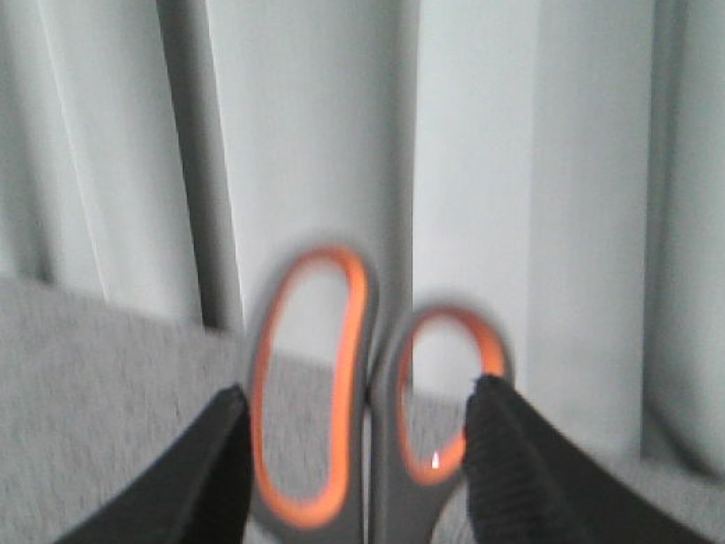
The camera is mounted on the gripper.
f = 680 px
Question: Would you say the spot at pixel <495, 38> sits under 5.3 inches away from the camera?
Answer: no

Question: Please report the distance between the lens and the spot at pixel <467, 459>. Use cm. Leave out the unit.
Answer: 11.4

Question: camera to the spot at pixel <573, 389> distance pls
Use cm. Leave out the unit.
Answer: 36.6

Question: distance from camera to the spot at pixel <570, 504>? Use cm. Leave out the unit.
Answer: 7.5

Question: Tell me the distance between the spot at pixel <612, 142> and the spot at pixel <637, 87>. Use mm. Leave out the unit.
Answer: 26

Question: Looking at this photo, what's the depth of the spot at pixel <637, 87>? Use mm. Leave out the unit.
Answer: 299

